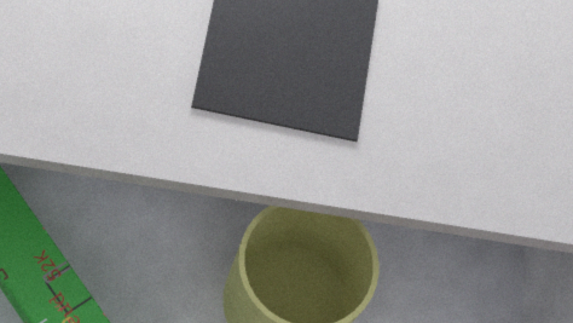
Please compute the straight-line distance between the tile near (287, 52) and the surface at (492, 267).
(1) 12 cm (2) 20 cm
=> 2
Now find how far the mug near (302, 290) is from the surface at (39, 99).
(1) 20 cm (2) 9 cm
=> 1
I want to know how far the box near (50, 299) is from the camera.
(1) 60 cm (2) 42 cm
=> 1
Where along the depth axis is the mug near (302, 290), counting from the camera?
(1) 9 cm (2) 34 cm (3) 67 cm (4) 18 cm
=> 3
